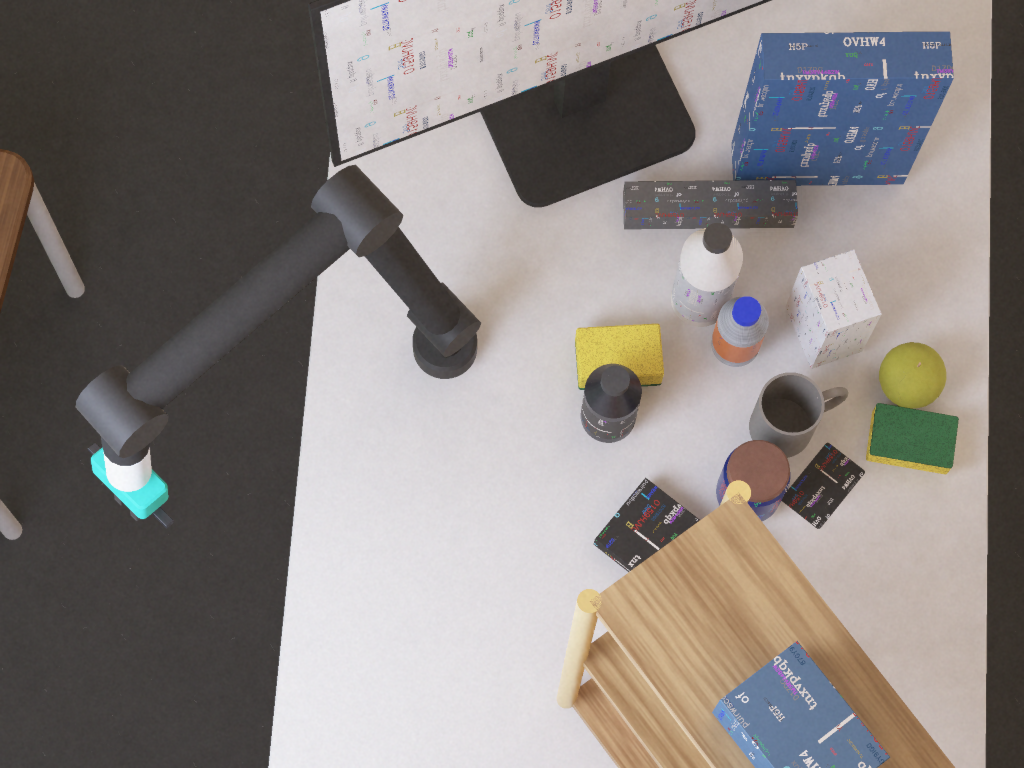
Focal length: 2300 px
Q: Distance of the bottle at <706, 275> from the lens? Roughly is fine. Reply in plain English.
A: The bottle at <706, 275> sits 244 cm from the camera.
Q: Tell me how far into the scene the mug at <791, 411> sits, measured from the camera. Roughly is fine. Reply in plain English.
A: The mug at <791, 411> sits 255 cm from the camera.
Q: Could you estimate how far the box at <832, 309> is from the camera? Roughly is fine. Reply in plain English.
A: The range from the camera to the box at <832, 309> is 245 cm.
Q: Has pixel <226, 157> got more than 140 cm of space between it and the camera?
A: Yep.
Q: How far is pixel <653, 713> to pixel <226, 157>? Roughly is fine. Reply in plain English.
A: The straight-line distance between pixel <653, 713> and pixel <226, 157> is 160 cm.
